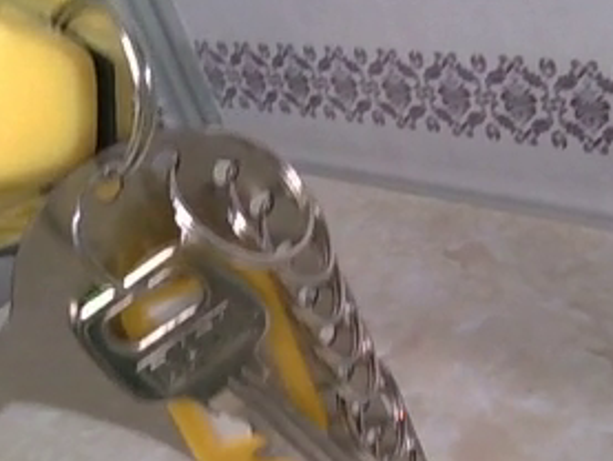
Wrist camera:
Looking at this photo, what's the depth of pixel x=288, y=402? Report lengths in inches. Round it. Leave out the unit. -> 5
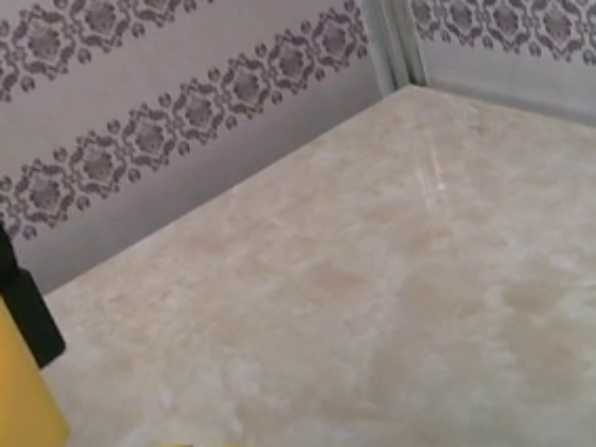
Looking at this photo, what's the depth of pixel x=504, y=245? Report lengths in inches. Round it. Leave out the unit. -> 25
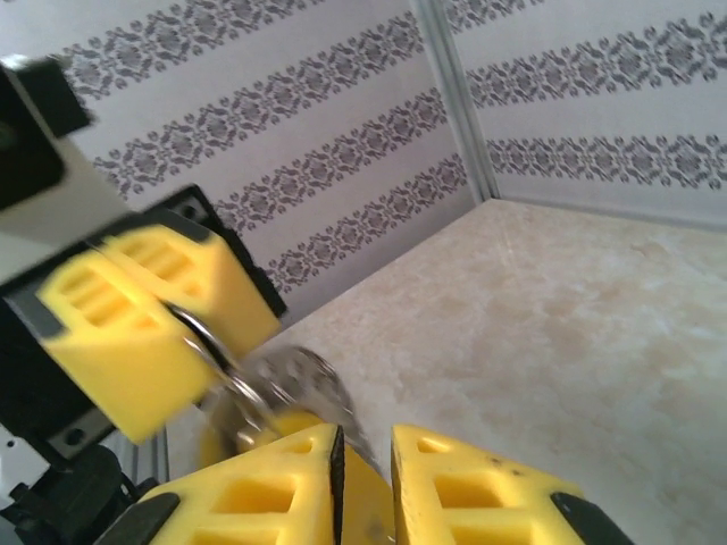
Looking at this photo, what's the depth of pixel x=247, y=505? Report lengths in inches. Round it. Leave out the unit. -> 3
